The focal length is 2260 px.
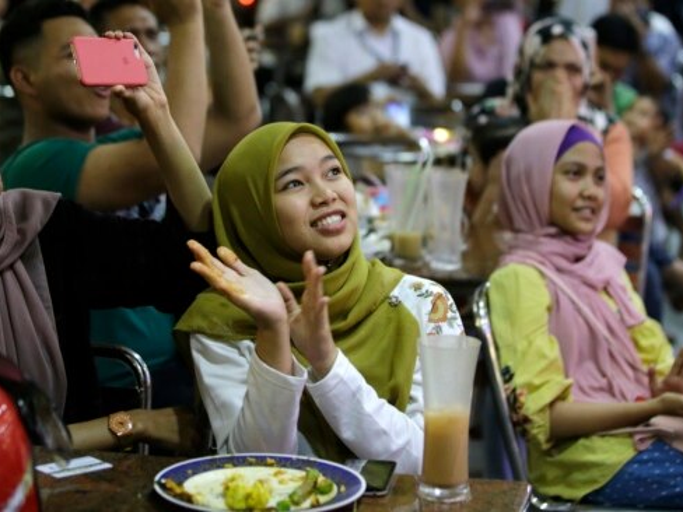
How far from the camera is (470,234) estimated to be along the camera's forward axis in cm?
656

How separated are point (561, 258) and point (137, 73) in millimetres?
1681

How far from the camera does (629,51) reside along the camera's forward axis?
10060 mm

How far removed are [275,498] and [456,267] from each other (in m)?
3.28

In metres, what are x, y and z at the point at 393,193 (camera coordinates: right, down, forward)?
(0.15, -0.18, 6.50)

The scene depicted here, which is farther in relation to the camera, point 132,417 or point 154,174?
point 154,174

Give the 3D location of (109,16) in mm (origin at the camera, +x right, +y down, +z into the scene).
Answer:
(-690, -715, 6711)

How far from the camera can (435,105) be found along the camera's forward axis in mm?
12395

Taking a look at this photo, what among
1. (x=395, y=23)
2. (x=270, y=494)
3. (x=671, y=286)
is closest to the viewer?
(x=270, y=494)

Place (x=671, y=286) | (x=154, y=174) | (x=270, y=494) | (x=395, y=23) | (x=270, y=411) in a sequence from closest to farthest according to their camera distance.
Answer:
(x=270, y=494) → (x=270, y=411) → (x=154, y=174) → (x=671, y=286) → (x=395, y=23)

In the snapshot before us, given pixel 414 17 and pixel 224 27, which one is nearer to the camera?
pixel 224 27

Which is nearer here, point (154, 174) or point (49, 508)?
point (49, 508)

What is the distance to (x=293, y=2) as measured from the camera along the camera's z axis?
15564 mm

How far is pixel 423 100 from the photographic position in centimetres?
1277

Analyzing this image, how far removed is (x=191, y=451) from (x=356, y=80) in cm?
866

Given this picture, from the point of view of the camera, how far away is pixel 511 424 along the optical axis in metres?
4.76

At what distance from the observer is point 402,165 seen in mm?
6690

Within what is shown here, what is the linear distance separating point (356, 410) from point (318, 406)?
7cm

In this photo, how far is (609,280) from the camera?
5391 millimetres

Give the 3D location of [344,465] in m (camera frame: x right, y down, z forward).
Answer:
(0.00, 0.30, 3.21)

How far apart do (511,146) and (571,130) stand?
215 millimetres

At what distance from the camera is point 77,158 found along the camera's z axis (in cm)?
509

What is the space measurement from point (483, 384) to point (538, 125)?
1186 millimetres
